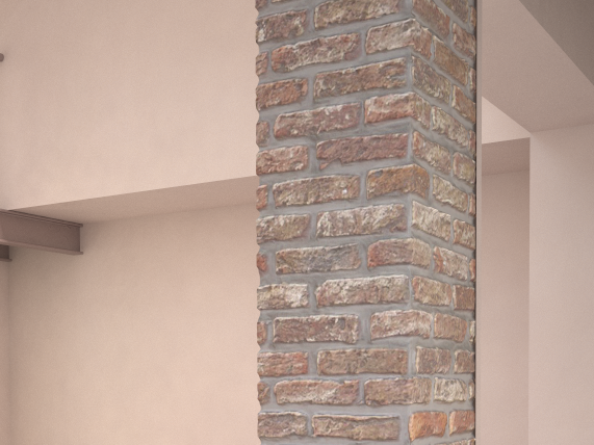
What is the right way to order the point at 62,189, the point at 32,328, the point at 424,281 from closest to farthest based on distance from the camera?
the point at 424,281, the point at 62,189, the point at 32,328

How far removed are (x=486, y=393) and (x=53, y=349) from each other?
10.3 feet

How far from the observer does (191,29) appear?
5433 millimetres

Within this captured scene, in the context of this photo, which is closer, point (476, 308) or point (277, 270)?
point (277, 270)

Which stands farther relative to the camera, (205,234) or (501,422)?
(205,234)

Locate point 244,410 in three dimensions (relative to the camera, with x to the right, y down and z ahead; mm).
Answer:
(-319, 1150, 5732)

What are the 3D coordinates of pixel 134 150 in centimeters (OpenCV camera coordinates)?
(-93, -40, 553)

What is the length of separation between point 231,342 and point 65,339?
1.40 metres

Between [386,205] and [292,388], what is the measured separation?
0.47 metres

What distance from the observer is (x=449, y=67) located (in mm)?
2351

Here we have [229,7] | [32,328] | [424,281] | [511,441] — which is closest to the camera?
[424,281]

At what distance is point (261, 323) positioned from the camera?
224cm

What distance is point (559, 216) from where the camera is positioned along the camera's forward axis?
4.21m

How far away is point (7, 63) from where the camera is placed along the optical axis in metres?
6.13

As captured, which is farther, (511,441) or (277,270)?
(511,441)

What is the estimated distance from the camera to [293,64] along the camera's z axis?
2295mm

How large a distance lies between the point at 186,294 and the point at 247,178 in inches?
47.6

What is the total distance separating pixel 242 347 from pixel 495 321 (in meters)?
1.59

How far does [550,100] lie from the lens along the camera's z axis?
3848 mm

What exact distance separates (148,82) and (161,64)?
13 cm

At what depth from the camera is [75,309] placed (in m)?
6.52

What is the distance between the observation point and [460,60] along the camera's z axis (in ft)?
7.94

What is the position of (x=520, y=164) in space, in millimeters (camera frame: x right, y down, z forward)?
(1121, -272, 4958)
